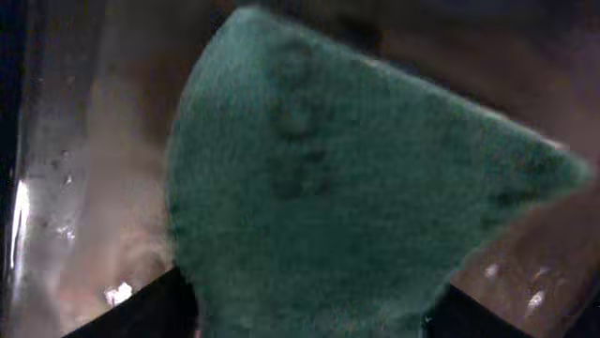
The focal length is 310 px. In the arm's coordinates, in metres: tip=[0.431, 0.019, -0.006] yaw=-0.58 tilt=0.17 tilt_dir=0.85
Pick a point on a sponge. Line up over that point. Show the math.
Sponge: pixel (327, 188)
Where the gripper would land: (299, 277)
Error right in the image ≈ 0.007 m
Error up in the image ≈ 0.033 m
Image right, in the arm's axes = (cos(yaw), sin(yaw)) = (cos(-0.58), sin(-0.58)) = (0.836, -0.548)
Image up, in the arm's axes = (-sin(yaw), cos(yaw)) = (0.548, 0.836)
Move = error right × image right + error up × image up = 0.007 × (0.836, -0.548) + 0.033 × (0.548, 0.836) = (0.024, 0.024) m
Goal = tip + move = (0.431, 0.019) + (0.024, 0.024) = (0.455, 0.043) m
Distance to move = √(0.024² + 0.024²) = 0.034 m
Lined up before the move (within 0.02 m)? 0.034 ≥ 0.02, so no
